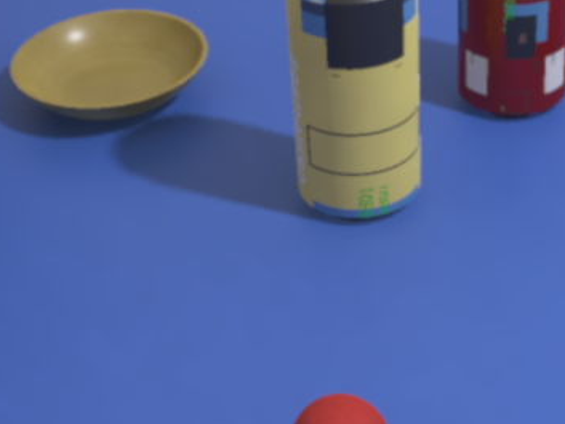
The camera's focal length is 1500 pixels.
Is the bowl at [109, 63] less than 400 mm out from the lens?
No.
Which of pixel [149, 92] and pixel [471, 236] is the camera farther from?
Pixel [149, 92].
what is distance of pixel [466, 87] to the camera
Roughly is fine.
877 mm.
distance from camera to the jar at [354, 63]? Roughly is fine.
741 mm.
How far is the bowl at [109, 63] away from the jar at [354, 63]? Roughly is fine.
259 mm.
the camera and pixel [493, 48] more than 400 mm apart?
Yes.
